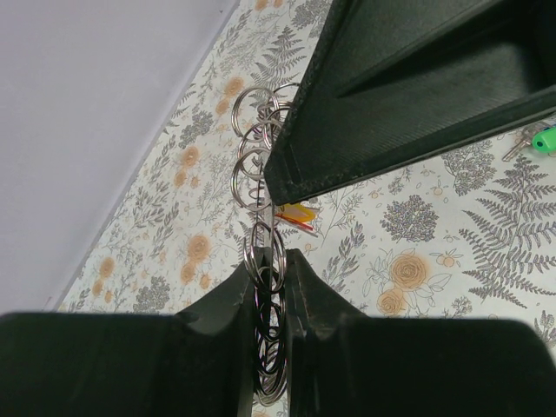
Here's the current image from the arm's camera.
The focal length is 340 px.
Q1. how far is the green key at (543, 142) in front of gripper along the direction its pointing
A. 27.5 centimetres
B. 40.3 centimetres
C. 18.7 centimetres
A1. C.

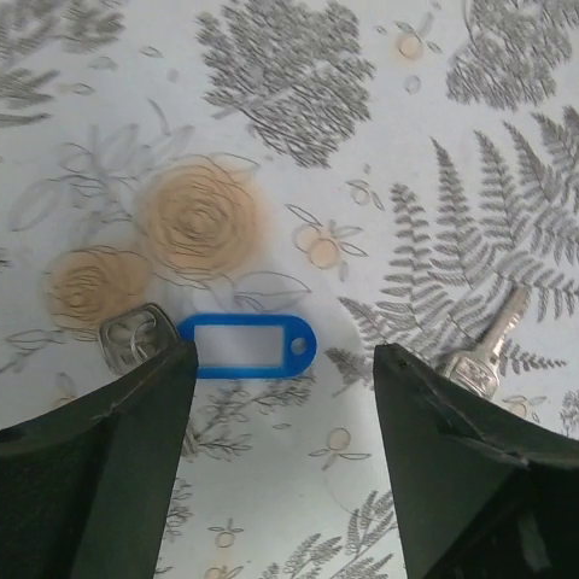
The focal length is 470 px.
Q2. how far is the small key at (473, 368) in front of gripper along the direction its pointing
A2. 1.1 centimetres

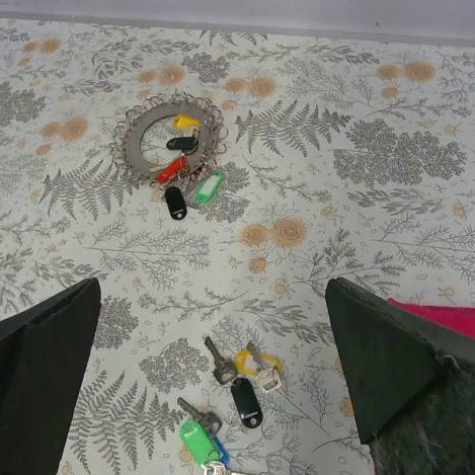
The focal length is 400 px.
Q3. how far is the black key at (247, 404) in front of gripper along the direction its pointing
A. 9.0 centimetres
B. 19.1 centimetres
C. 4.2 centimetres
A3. C.

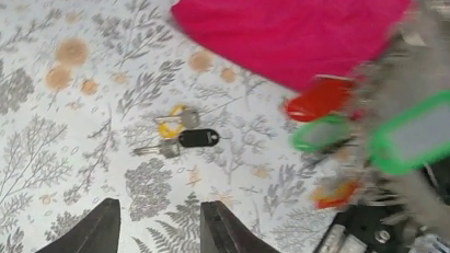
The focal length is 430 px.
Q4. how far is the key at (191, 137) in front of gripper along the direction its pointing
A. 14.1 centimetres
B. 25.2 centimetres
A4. B.

